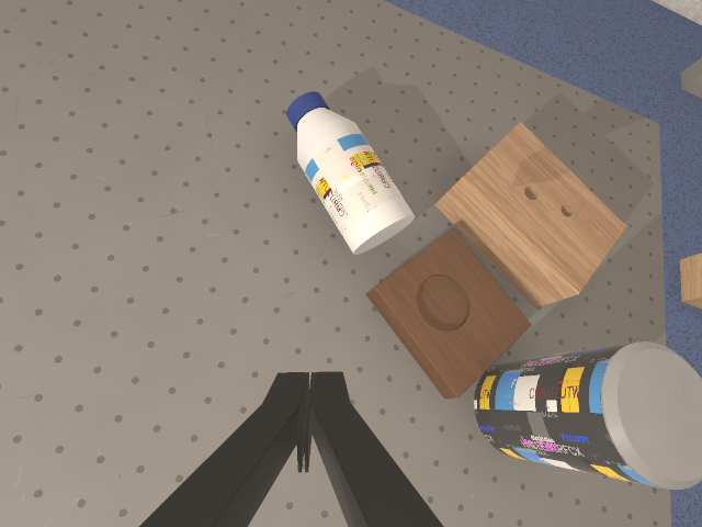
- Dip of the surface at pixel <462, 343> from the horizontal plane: 0°
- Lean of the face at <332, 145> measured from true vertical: 68°
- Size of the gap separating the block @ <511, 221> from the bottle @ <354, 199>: 4.2 cm
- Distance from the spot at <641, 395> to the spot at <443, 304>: 13.0 cm
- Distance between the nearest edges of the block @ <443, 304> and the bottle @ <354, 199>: 2.2 cm
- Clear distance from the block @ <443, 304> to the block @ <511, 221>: 1.7 cm
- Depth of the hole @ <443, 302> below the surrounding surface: 0.4 cm
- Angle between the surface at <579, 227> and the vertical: 90°
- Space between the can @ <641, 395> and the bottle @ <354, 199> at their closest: 12.0 cm
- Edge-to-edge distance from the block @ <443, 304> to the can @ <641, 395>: 0.5 cm
